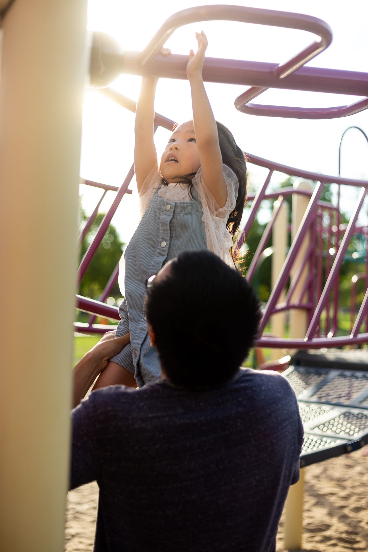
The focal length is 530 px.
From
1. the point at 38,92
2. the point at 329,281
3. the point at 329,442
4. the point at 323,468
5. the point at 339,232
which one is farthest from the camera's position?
the point at 339,232

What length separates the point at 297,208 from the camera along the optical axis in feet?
12.8

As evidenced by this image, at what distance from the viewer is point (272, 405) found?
792 millimetres

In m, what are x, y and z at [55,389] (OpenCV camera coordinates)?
(-0.13, 0.11, 0.54)

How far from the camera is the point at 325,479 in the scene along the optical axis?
300 cm

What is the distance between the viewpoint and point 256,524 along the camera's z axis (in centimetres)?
79

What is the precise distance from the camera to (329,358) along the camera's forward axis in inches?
108

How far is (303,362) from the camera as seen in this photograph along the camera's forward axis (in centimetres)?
278

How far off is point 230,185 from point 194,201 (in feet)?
0.42

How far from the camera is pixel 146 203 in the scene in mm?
1340

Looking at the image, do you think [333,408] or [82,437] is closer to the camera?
[82,437]

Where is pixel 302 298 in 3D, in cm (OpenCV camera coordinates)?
(81, 15, 363)

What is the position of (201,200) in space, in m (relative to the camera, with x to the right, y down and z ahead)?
(0.04, -0.18, 1.26)

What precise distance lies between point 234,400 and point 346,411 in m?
1.39

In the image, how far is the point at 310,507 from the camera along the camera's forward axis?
8.43ft

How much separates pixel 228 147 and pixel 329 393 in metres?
1.32

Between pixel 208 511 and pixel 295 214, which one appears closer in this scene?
pixel 208 511

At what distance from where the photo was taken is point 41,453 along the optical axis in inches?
21.1

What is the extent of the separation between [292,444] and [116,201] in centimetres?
150

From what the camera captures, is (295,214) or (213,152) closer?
(213,152)

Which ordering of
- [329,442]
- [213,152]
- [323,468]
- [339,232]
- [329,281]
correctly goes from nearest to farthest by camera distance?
[213,152]
[329,442]
[329,281]
[323,468]
[339,232]

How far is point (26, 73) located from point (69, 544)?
1970mm

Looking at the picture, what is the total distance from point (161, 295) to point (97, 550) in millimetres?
411
